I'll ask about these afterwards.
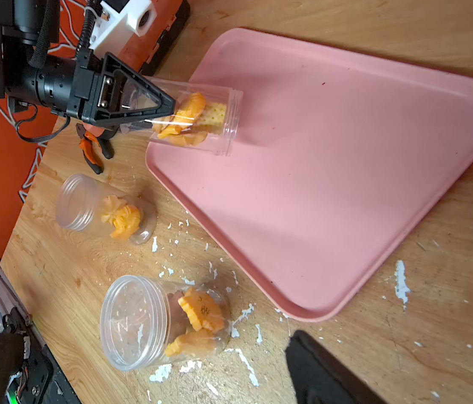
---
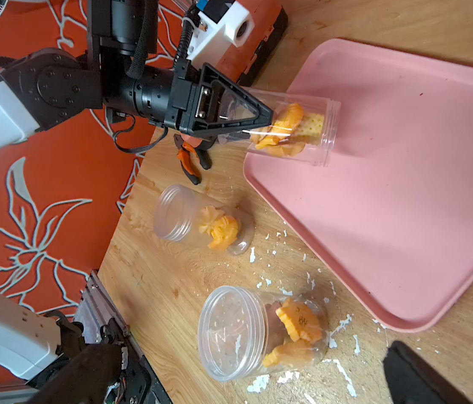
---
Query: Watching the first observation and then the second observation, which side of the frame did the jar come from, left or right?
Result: Left
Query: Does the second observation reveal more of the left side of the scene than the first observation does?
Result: Yes
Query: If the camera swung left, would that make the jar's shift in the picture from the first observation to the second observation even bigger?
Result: Yes
